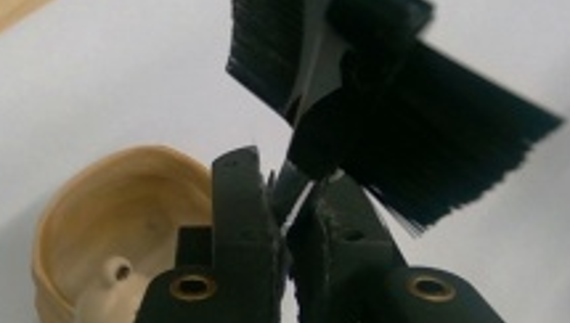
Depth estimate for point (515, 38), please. 412 millimetres
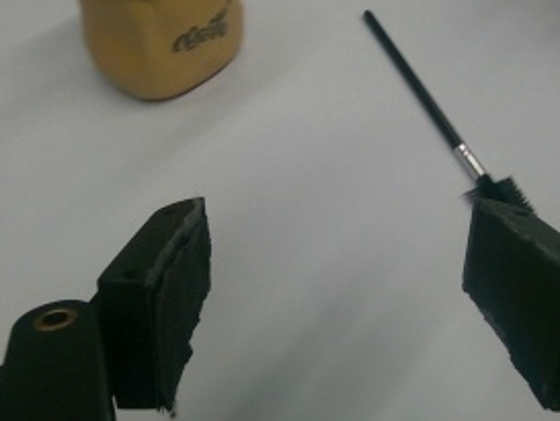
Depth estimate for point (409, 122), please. 233 millimetres
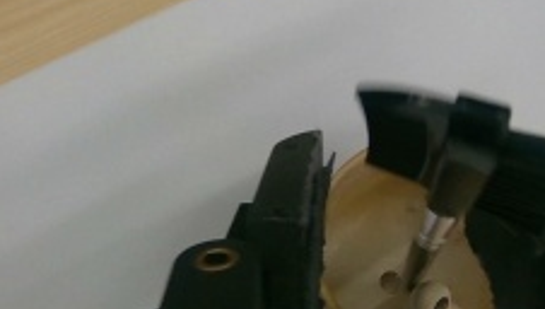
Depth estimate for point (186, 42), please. 271 millimetres
